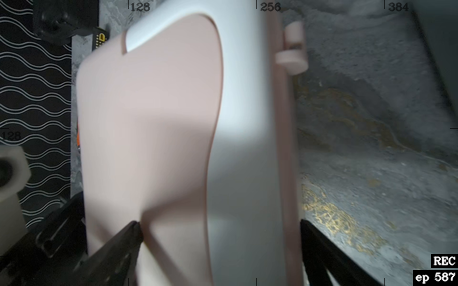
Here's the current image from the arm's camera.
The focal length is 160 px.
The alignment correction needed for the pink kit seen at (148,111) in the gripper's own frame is 3.8 centimetres to the left and 6.3 centimetres up.
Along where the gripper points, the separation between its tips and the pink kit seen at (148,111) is 1.6 centimetres.
